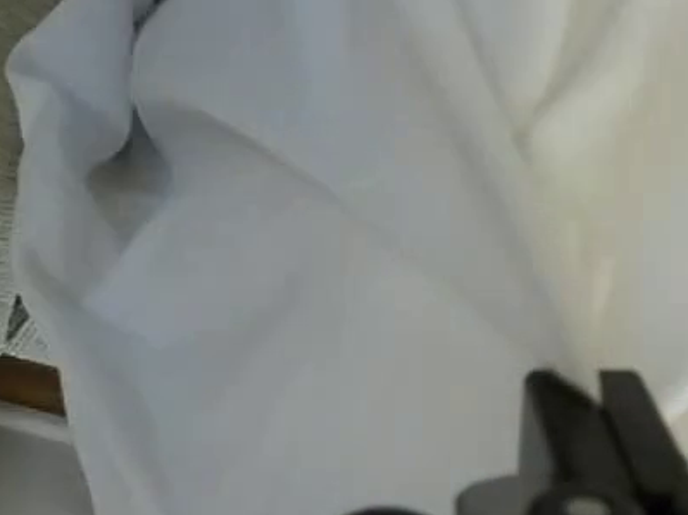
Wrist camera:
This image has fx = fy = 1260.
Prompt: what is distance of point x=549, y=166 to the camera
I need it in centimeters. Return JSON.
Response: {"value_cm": 21.6}

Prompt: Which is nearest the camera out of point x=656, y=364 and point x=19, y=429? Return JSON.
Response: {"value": "point x=656, y=364"}

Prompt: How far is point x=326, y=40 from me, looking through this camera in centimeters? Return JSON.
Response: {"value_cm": 22.1}

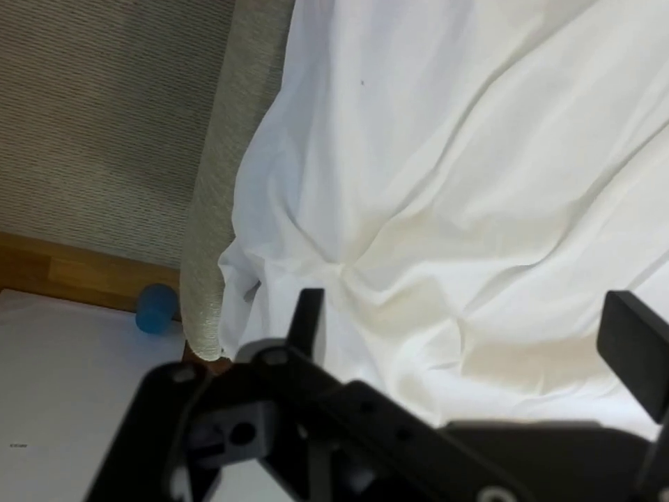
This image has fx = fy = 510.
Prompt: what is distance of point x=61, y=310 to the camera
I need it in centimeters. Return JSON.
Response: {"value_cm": 102.7}

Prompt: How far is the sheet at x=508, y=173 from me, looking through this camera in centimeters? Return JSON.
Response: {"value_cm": 29.4}

